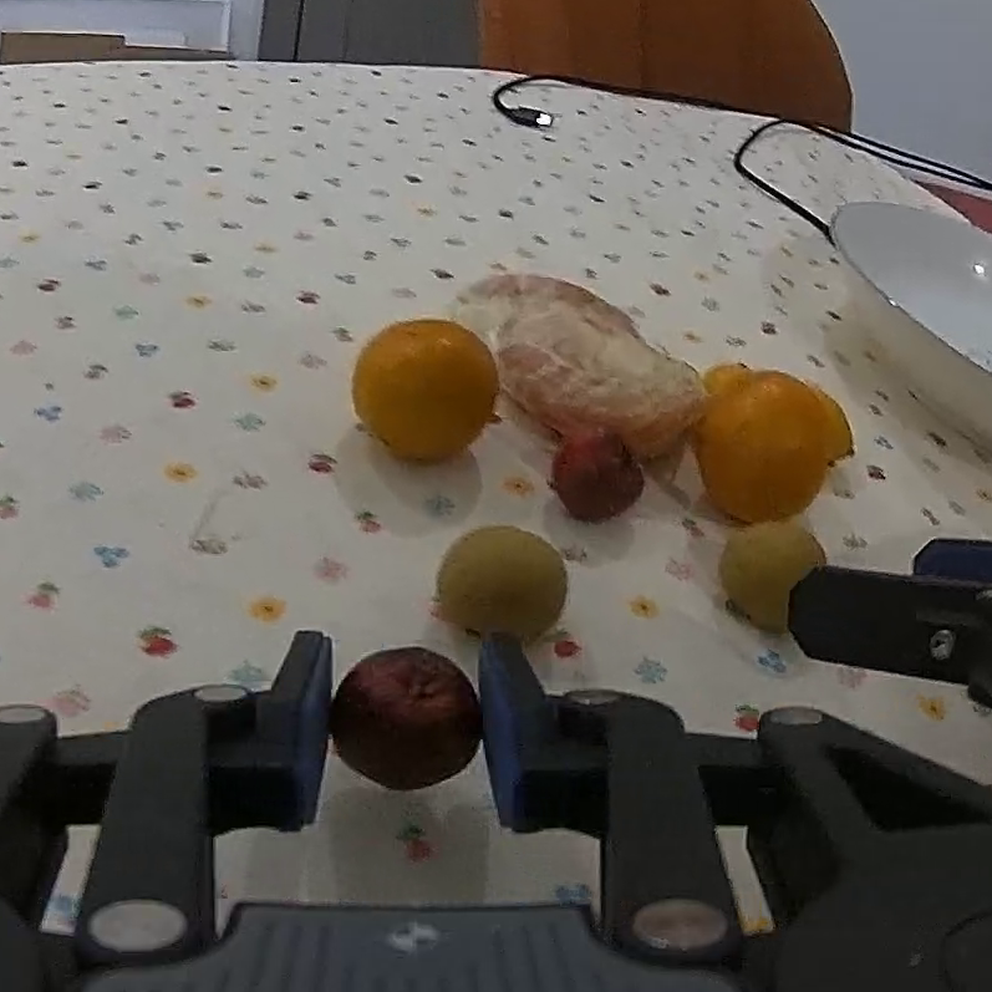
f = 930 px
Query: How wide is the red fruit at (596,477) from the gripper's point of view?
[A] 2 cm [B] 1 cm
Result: A
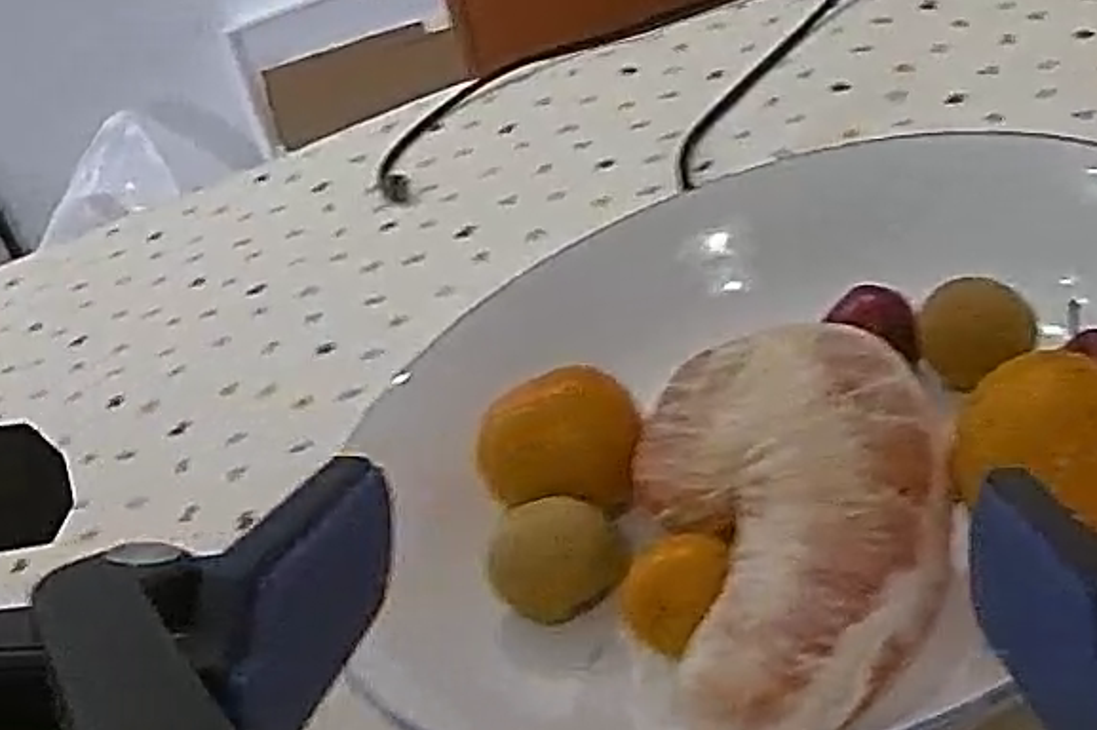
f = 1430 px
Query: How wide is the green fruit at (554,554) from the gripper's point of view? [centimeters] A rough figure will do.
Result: 3 cm
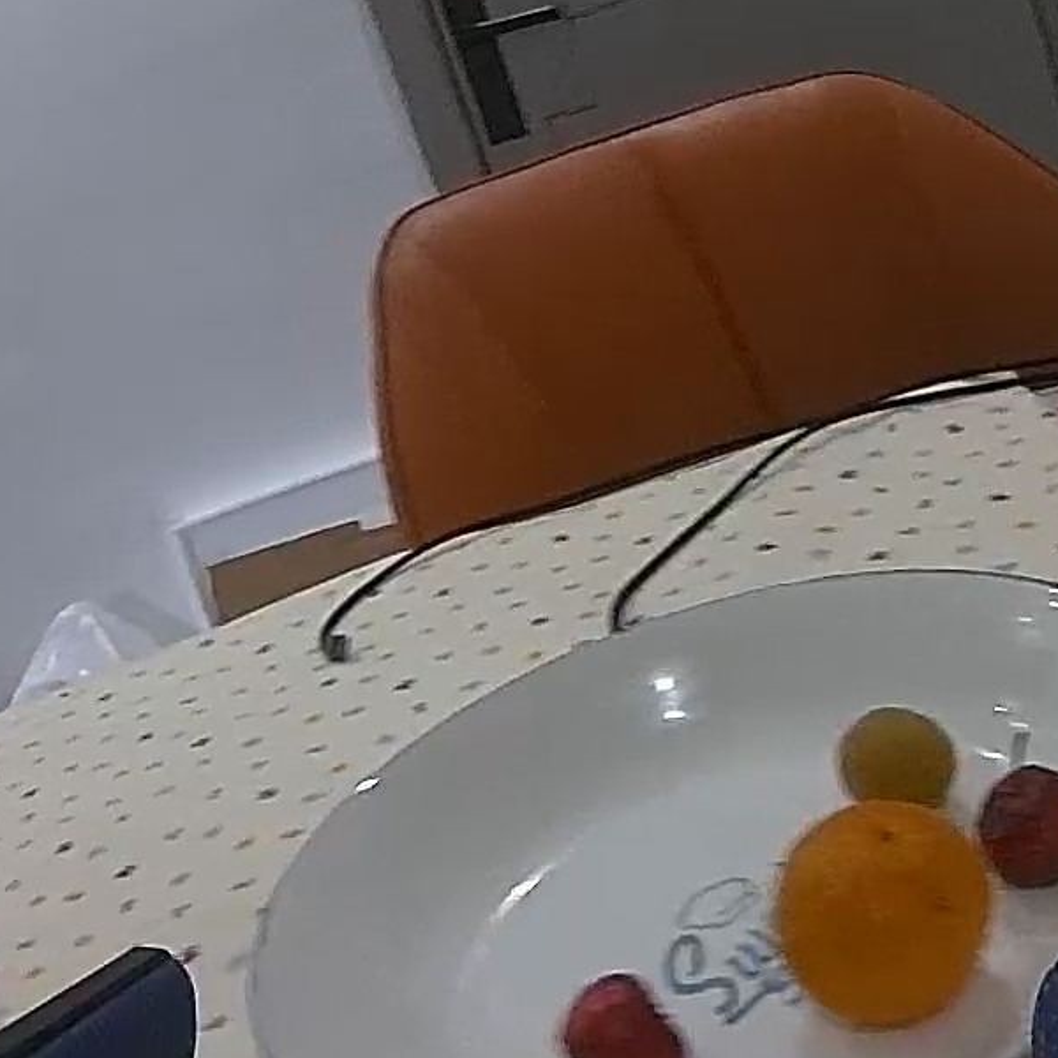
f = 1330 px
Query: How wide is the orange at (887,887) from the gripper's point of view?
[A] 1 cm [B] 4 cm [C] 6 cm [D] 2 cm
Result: B
